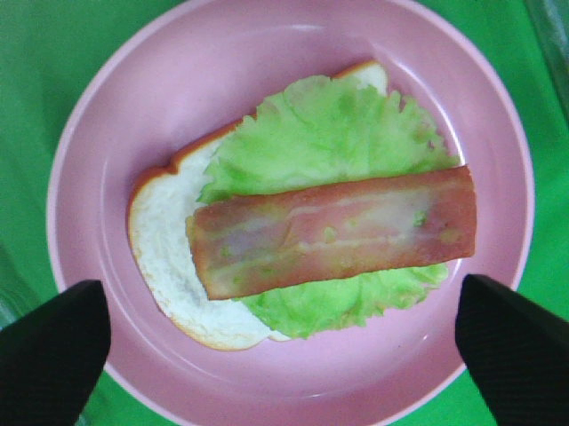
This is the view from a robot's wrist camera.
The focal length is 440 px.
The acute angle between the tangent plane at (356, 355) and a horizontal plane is 18°.
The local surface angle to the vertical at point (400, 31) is 33°.
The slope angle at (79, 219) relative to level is 55°.
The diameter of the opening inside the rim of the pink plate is 8 inches.
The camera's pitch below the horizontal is 74°.
